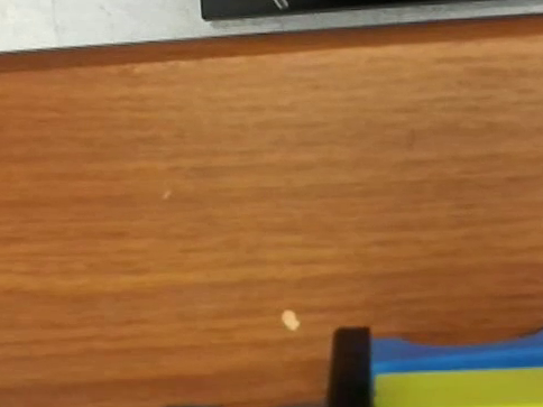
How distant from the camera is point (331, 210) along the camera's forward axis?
0.726ft

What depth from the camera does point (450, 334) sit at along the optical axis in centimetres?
21.6

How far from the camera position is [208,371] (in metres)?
0.231

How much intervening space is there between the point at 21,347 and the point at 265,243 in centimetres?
7.6

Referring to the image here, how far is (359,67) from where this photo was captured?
8.60 inches

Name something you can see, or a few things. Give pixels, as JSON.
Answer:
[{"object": "blue arch", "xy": [498, 353]}]

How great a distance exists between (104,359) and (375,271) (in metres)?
0.080

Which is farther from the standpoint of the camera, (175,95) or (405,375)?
(175,95)

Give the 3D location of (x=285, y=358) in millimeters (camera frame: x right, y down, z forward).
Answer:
(4, 43, 226)

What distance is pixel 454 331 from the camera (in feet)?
0.708

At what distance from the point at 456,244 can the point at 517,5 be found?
739 millimetres

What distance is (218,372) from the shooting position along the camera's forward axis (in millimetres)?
230

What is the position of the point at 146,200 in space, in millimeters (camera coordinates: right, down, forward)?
(-33, -1, 232)

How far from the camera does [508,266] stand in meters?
0.212

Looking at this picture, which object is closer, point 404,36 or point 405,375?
point 405,375

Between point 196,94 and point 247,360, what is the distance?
0.073m

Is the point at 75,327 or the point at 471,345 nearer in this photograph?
the point at 471,345

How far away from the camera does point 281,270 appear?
225mm
